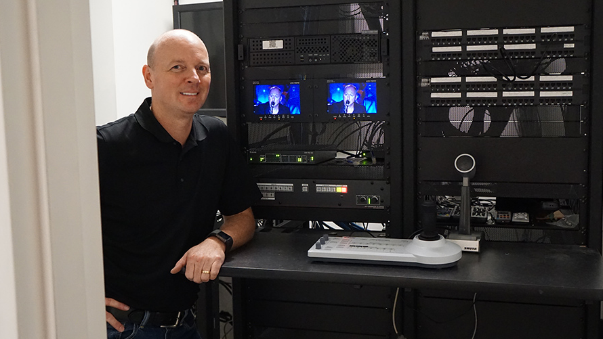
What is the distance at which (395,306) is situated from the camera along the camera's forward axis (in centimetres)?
200

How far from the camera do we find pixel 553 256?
1.69 meters

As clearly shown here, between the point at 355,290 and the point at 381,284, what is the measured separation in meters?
0.58

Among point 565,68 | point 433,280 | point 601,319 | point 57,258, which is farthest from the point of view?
point 601,319

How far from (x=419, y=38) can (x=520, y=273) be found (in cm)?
85

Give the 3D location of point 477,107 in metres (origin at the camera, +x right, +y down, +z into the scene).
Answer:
(0.59, -0.21, 1.89)

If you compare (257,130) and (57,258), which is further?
(257,130)

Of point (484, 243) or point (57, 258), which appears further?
point (484, 243)

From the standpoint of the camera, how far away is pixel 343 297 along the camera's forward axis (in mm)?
2100

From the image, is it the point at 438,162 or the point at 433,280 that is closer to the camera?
the point at 433,280

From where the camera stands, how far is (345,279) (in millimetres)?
1547

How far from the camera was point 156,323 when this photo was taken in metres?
1.82

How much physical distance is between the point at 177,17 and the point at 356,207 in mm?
1446

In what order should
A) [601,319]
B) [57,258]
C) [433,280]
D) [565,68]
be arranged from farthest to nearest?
[601,319]
[565,68]
[433,280]
[57,258]

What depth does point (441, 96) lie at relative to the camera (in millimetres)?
1914

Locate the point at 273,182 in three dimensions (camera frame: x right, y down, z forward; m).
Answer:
(-0.10, 0.05, 2.11)

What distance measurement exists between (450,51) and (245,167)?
81 cm

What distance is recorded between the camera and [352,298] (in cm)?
209

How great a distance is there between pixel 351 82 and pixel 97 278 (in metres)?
1.60

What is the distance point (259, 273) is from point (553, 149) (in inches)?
40.5

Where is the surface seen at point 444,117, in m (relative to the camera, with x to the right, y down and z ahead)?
(0.49, -0.18, 1.92)

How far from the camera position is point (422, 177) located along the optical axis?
1.97 metres

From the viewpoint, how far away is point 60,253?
0.42 m
